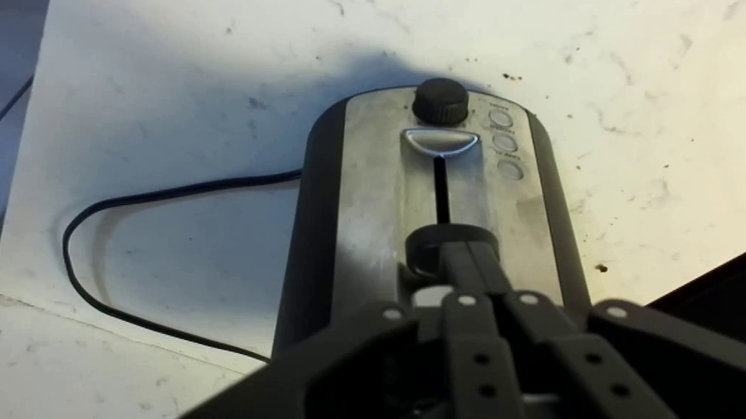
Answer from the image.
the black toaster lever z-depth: 0.202 metres
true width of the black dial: 0.028 metres
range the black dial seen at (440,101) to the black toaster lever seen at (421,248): 0.097 metres
